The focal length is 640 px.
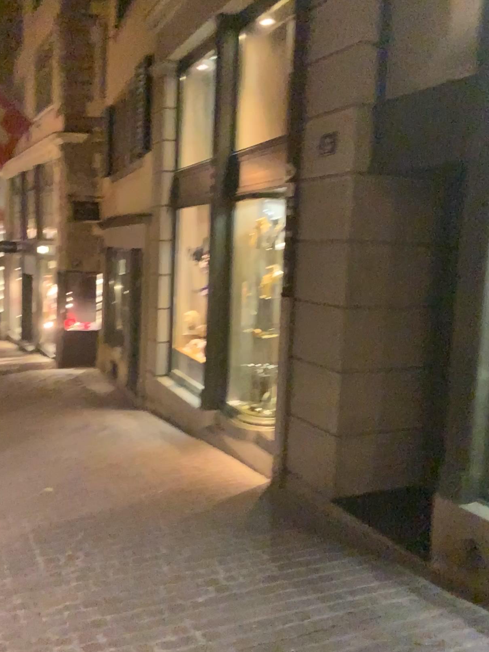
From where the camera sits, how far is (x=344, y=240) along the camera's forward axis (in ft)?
15.1

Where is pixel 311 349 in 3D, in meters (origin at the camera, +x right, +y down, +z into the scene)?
(0.52, 0.18, 4.99)

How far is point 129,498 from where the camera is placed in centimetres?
495

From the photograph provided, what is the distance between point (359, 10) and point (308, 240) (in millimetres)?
1624

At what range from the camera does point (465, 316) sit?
3.68 metres

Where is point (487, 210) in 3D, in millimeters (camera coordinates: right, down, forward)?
(1329, -633, 3566)

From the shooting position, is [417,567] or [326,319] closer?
[417,567]

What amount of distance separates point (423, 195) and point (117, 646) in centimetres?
332

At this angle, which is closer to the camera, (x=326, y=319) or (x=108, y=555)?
(x=108, y=555)

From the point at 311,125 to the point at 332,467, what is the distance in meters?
2.54

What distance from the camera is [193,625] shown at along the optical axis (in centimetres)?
311

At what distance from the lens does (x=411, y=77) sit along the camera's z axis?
4.25 meters

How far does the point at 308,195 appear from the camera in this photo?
15.9 ft

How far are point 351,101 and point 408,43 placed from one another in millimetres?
513

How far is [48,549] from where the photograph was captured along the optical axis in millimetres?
3963

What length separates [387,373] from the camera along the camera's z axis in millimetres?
4952

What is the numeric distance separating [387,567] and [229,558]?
3.05 ft

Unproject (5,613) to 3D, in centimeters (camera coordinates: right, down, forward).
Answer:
(-118, 142, 317)

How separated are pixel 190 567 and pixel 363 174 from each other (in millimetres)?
2860

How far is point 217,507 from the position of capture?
480 centimetres
